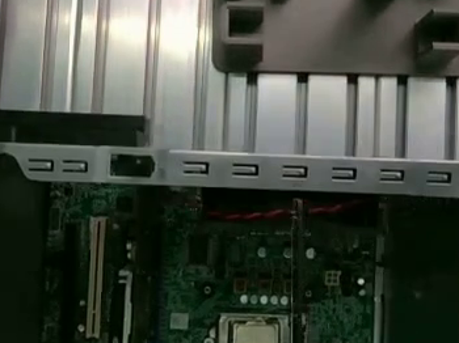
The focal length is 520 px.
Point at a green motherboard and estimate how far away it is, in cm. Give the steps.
Location: (177, 300)
Edges: (42, 326), (373, 337)
Apparent span = √((373 - 42)² + (337 - 326)²) = 331 px
Actual span ≈ 24.5 cm
Distance from the camera = focal length · actual span / apparent span = 520 · 24.5 / 331 = 38.5 cm
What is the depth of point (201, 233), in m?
0.39
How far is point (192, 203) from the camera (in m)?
0.39
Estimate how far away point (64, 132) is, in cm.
25.3
